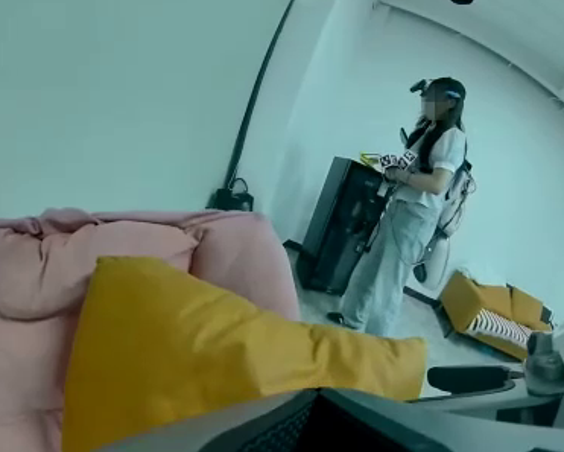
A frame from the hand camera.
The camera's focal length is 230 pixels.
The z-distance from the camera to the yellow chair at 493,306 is 148.9 cm.
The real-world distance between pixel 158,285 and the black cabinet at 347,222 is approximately 150.8 cm.
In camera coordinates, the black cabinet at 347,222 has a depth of 158.3 cm.
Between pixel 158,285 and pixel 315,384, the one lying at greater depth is pixel 158,285.
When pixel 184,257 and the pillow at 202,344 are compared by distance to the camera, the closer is the pillow at 202,344.
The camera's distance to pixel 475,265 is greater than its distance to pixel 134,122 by 111.6 cm.
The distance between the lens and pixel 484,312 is 144.5 cm.
